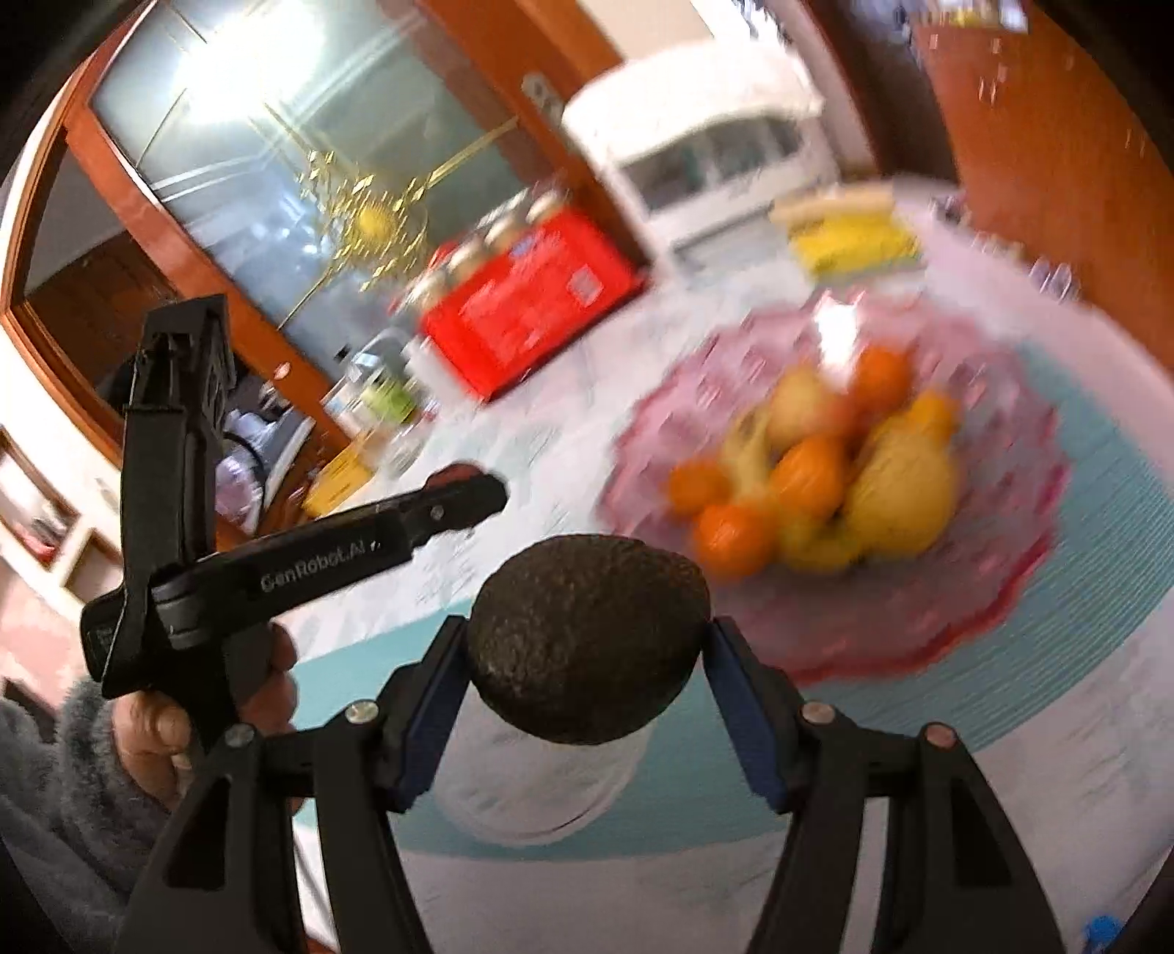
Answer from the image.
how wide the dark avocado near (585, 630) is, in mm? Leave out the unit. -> 54
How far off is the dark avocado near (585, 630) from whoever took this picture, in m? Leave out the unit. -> 0.091
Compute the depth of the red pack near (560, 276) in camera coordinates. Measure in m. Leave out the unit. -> 0.549
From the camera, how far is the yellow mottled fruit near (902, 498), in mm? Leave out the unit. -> 175
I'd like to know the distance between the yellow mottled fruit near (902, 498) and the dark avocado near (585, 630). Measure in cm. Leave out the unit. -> 17.4
